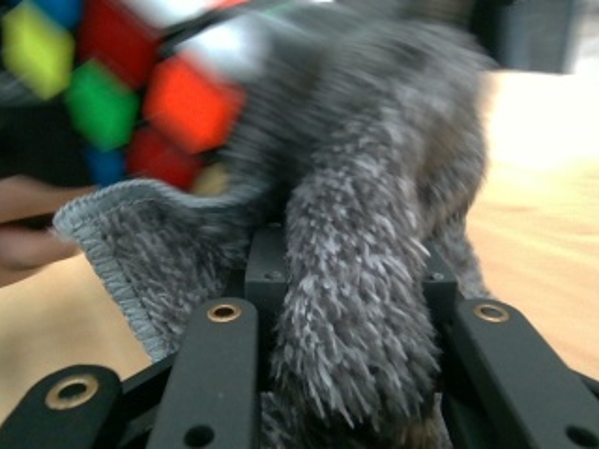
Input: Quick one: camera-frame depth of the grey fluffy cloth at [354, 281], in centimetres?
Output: approximately 7.1 cm
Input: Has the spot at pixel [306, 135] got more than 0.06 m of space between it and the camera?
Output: yep
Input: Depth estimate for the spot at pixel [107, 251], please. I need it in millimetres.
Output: approximately 101 mm
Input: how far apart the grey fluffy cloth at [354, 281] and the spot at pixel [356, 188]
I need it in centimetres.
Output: approximately 1.9 cm
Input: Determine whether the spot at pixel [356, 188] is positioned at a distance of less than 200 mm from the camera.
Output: yep
